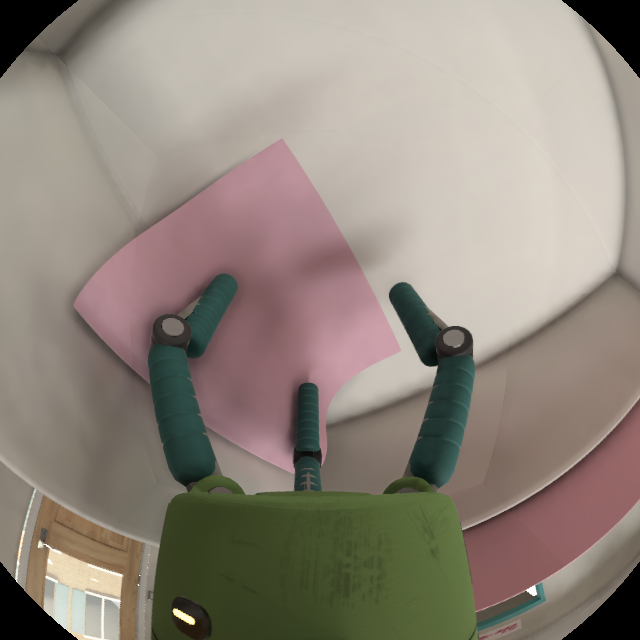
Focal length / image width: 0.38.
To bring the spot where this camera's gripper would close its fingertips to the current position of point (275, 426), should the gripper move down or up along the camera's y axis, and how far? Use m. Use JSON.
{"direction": "down", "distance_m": 0.053}

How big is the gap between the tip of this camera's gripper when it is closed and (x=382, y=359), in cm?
9.6

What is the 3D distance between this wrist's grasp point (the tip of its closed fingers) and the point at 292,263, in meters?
0.046

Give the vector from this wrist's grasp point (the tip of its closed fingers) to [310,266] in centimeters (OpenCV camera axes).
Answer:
(-0.1, -4.1, 1.9)

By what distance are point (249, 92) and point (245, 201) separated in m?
0.067

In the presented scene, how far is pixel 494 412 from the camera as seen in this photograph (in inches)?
6.95

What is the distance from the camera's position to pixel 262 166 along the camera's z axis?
0.112m

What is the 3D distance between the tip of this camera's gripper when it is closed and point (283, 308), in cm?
3.4

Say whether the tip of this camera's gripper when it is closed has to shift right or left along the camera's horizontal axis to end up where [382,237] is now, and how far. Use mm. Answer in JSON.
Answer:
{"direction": "right", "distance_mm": 43}

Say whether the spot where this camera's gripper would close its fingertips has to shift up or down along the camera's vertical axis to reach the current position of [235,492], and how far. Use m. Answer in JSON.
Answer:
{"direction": "down", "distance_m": 0.034}

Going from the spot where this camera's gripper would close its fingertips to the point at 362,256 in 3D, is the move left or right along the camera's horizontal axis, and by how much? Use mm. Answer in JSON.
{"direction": "right", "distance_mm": 31}

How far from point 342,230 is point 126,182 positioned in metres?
0.148

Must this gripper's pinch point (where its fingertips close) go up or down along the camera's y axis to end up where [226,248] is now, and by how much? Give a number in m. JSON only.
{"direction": "up", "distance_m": 0.047}

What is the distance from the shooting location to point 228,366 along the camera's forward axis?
0.351ft

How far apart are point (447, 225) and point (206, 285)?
0.151 meters

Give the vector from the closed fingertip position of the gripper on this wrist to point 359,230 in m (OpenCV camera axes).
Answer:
(0.028, -0.061, 0.009)

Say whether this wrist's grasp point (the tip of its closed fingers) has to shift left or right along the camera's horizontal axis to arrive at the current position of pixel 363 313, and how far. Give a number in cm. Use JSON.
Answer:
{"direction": "right", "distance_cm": 3.6}

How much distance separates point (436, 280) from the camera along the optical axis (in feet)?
0.527

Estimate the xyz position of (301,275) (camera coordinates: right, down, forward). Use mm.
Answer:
(-12, -28, 150)

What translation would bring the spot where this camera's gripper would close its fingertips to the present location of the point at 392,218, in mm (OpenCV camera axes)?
(49, -69, 5)
